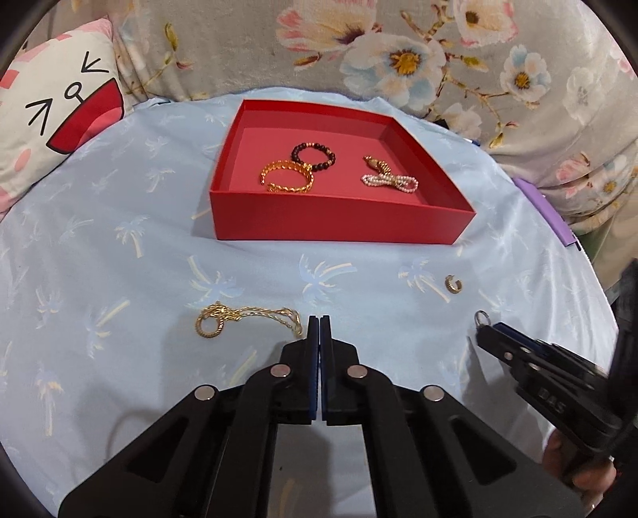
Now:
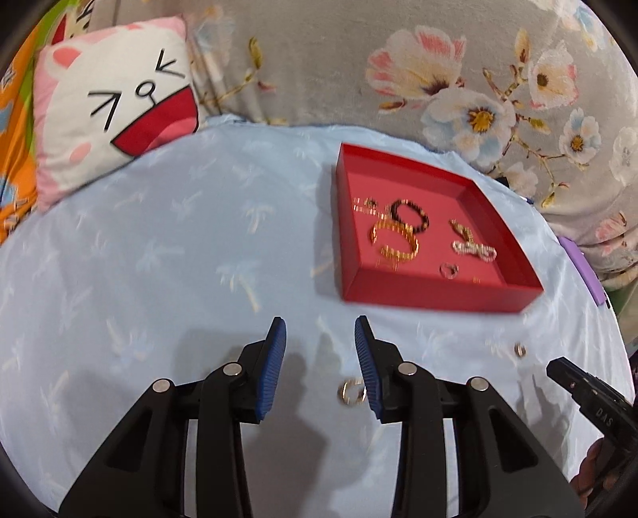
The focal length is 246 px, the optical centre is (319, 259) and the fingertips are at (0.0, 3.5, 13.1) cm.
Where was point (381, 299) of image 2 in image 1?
[259, 232]
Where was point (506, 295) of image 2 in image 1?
[427, 220]
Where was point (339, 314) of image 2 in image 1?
[208, 249]
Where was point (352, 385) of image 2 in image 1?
[208, 316]
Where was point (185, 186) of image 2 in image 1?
[105, 168]
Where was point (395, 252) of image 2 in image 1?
[283, 186]
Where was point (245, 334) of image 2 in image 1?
[124, 277]
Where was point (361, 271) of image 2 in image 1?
[212, 197]
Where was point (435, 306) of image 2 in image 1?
[334, 237]
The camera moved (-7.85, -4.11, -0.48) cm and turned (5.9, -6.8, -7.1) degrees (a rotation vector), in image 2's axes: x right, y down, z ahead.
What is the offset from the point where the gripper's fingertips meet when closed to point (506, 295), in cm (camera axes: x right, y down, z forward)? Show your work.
In image 1: (427, 220)
Lens distortion: too large to triangulate
Depth ≈ 19.5 cm
Right of the camera ≈ 19.1 cm
Down from the camera ≈ 3.7 cm
From the fingertips = (right, down, depth) − fingertips = (19.1, 3.7, 19.5) − (0.0, 3.5, 13.1) = (19.1, 0.2, 6.4) cm
Between the fingers? no
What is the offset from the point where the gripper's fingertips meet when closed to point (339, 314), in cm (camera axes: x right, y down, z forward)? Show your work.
In image 1: (208, 249)
Lens distortion: too large to triangulate
Depth ≈ 19.3 cm
Right of the camera ≈ 1.6 cm
Down from the camera ≈ 4.5 cm
From the fingertips = (right, down, depth) − fingertips = (1.6, 4.5, 19.3) − (0.0, 3.5, 13.1) = (1.6, 1.0, 6.2) cm
Between the fingers? no
